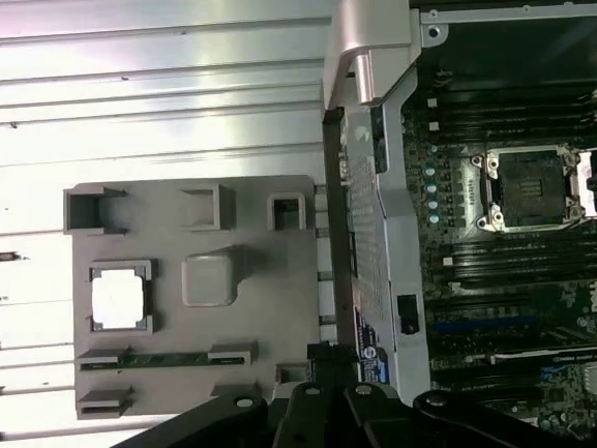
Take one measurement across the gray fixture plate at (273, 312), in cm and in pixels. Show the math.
True span ≈ 21.6 cm
Edge pixels: (74, 300), (317, 291)
Span in pixels = sqrt((317 - 74)^2 + (300 - 291)^2) = 243 px
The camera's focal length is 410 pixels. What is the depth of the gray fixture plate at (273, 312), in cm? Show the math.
Depth = focal length * true span / span in pixels = 410 * 21.6 / 243 = 36.4 cm
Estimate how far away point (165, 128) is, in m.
0.376
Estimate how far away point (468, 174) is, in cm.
36.2
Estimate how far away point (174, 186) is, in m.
0.368
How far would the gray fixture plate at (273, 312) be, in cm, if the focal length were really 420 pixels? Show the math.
Depth = focal length * true span / span in pixels = 420 * 21.6 / 243 = 37.3 cm
